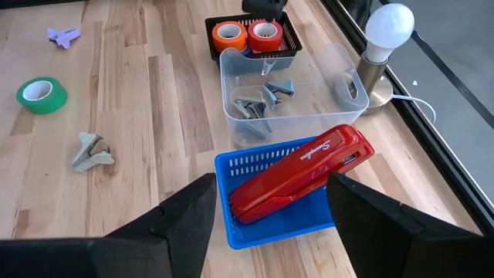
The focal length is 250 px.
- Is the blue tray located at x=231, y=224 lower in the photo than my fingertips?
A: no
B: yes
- B
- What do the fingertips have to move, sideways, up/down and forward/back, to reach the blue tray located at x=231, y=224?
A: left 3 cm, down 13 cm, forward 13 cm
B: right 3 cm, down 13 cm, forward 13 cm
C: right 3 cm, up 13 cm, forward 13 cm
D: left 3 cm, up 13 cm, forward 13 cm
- A
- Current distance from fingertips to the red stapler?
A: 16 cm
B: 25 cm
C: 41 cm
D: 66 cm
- A
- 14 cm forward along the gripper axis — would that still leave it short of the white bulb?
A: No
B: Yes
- B
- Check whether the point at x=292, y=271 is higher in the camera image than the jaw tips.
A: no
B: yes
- A
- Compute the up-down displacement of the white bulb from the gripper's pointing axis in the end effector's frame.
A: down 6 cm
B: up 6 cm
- B
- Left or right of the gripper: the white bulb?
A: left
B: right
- B
